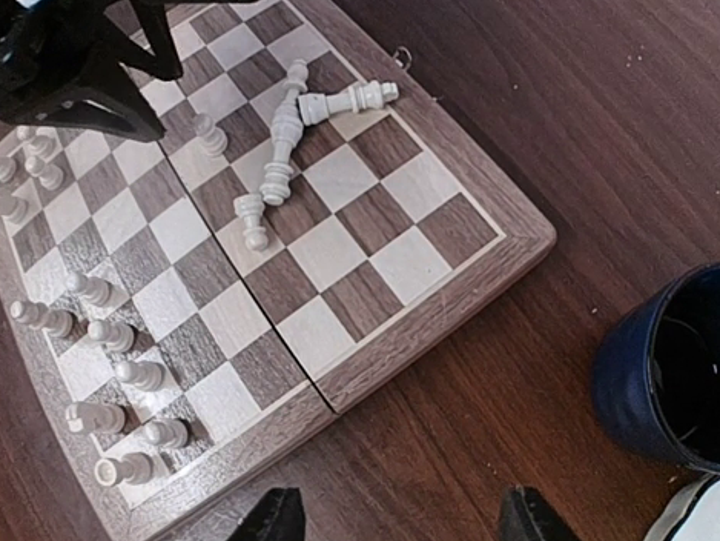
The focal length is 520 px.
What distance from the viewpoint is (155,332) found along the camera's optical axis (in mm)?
260

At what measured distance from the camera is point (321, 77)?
0.964ft

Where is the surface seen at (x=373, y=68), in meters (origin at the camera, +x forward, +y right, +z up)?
(0.292, 0.007, 0.119)

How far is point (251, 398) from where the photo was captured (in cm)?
24.5

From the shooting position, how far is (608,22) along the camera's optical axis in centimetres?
31.7

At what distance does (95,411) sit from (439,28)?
1.026 ft

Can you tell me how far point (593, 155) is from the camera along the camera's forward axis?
28.9cm

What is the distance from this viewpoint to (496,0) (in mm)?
329

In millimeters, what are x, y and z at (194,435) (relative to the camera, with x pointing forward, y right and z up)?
(243, -83, -83)

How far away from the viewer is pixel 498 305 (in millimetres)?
272

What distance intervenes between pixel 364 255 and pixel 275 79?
125 mm

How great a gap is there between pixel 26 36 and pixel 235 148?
15.2cm

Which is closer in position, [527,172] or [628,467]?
[628,467]

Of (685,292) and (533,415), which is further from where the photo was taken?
(533,415)

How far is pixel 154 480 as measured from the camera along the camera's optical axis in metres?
0.24

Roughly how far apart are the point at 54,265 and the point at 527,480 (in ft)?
0.96

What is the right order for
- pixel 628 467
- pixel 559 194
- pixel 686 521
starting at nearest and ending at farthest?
pixel 686 521 → pixel 628 467 → pixel 559 194

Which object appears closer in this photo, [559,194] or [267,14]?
[559,194]

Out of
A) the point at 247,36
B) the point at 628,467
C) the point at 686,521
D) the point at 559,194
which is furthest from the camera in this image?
the point at 247,36

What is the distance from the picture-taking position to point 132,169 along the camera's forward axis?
0.29 metres

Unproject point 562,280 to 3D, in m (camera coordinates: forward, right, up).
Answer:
(0.271, 0.111, -0.006)

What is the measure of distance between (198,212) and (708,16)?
1.318 feet

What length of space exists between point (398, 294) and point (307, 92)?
13.0 cm
